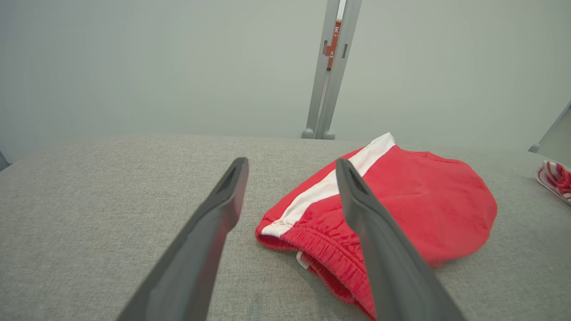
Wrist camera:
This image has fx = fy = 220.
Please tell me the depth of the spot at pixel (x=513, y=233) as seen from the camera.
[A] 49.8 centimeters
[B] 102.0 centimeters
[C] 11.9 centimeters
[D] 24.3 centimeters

D

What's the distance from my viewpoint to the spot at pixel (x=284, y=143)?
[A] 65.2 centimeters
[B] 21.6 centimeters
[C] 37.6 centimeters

C

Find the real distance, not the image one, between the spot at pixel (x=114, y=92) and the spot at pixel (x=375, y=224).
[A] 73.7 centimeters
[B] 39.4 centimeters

A

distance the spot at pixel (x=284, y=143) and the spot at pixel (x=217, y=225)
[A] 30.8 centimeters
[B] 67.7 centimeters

A

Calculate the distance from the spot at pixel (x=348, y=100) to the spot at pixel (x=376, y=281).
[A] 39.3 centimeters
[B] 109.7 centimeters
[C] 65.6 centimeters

C

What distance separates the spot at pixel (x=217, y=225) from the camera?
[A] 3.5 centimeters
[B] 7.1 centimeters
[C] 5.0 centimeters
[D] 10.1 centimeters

B

